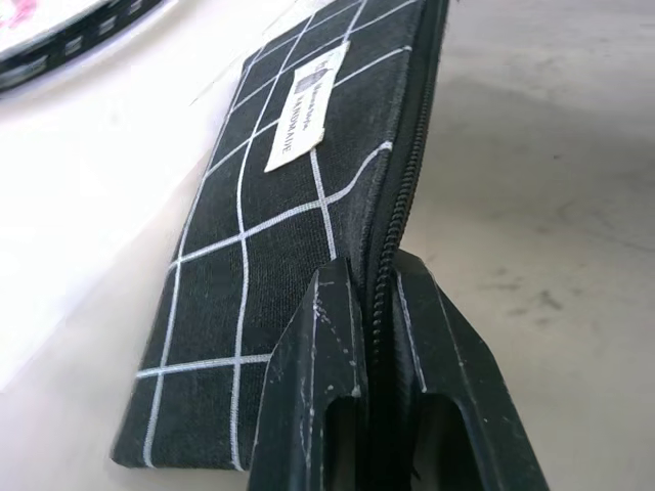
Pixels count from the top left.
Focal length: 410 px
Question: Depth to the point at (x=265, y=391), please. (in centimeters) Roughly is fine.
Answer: 6

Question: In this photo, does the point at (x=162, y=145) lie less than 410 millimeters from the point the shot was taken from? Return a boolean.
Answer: true

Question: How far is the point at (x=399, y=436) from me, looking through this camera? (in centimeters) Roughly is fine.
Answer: 6

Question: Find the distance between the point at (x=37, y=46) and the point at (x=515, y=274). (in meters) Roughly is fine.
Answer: 0.33

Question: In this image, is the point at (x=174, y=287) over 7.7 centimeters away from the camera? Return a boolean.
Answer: true

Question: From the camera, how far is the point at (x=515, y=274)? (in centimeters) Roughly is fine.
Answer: 13

